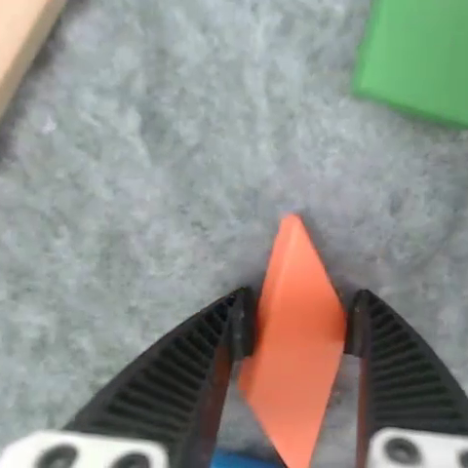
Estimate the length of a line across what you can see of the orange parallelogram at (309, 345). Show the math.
Physical span ≈ 2.3 cm
Opposite edges: (258, 332), (342, 354)
Apparent span = √((342 − 258)² + (354 − 332)²) = 87 px
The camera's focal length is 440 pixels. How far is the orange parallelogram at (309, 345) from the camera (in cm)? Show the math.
Depth = focal length × physical span / apparent span = 440 × 2.3 / 87 = 11.6 cm
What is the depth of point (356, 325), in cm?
11.2
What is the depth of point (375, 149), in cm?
11.9
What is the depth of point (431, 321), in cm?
13.0
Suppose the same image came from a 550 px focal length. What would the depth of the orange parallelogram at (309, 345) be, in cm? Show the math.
Depth = focal length × physical span / apparent span = 550 × 2.3 / 87 = 14.5 cm
